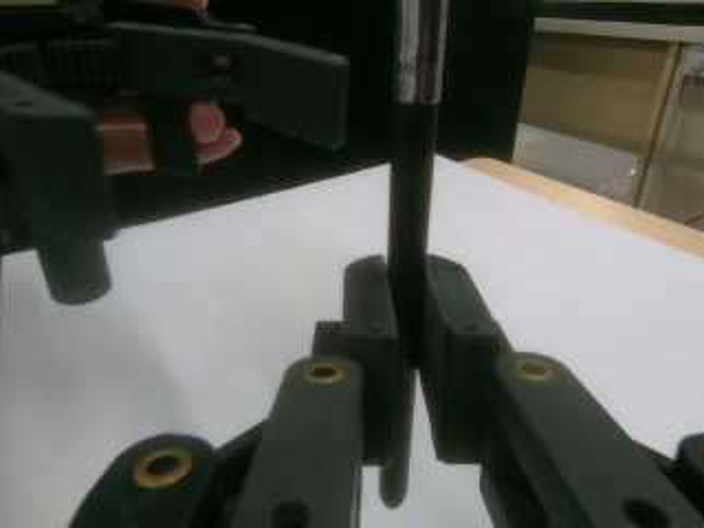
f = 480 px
[request] How far is pixel [551, 89] from pixel [619, 366] in inches? Round it.
[reply] It comes to 65 in.
[request] What's the spatial distance between pixel [95, 467] and pixel [689, 399] in inches? Round it.
[reply] The distance is about 12 in.
[request] Estimate how far from the lens pixel [619, 366] is. Use inches. Round it.
[reply] I'd estimate 11 in.
[request] Tell me which of pixel [95, 467] and pixel [551, 89] is more distant from the lens.
[reply] It's pixel [551, 89].
